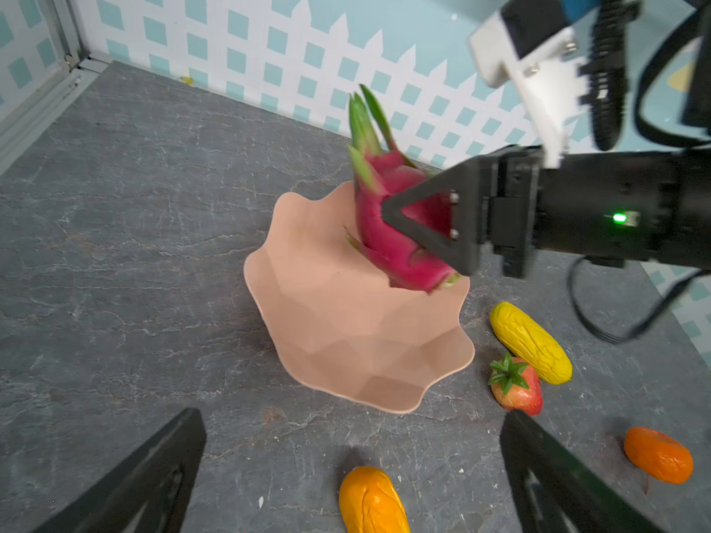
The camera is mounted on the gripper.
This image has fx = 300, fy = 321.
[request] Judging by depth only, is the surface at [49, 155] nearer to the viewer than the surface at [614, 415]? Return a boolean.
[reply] true
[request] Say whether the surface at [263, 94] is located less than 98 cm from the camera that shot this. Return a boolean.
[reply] true
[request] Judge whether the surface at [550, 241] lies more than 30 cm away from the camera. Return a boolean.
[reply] false
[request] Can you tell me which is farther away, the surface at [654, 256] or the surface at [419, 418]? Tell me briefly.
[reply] The surface at [419, 418] is further away.
